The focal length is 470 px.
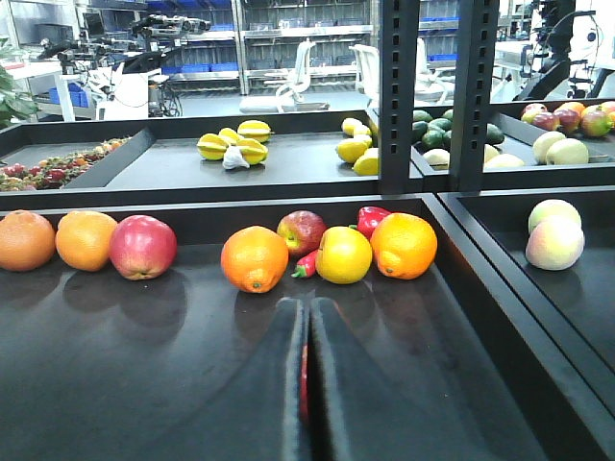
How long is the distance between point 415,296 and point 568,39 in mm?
2168

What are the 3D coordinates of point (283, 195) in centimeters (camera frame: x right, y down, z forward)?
(-5.0, -4.1, 89.6)

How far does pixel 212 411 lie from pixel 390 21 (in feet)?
2.440

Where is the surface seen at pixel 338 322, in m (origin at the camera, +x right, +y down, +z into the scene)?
(0.006, 0.024, 0.108)

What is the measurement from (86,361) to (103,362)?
0.020 meters

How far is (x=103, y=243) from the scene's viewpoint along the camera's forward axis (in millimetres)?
718

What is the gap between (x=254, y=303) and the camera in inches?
25.37

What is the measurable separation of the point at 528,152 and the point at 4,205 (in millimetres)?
1216

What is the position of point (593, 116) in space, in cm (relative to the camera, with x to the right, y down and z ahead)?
(78.3, -28.0, 133.5)

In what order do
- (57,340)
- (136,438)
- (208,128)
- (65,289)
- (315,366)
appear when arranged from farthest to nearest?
1. (208,128)
2. (65,289)
3. (57,340)
4. (136,438)
5. (315,366)

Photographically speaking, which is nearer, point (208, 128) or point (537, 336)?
point (537, 336)

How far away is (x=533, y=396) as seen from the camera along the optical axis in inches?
16.83

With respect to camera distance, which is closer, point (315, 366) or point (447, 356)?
point (315, 366)

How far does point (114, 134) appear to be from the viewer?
152.9 cm

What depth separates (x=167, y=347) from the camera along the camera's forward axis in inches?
22.24

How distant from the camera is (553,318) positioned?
1.552ft

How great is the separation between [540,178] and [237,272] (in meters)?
0.600

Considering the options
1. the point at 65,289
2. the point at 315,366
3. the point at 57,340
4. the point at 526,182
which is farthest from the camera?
the point at 526,182

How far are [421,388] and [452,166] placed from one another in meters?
0.465

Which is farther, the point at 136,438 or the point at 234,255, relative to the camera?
the point at 234,255

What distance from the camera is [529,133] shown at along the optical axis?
4.351 feet

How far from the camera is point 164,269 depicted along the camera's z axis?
2.323 ft

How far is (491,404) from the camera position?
0.461 metres
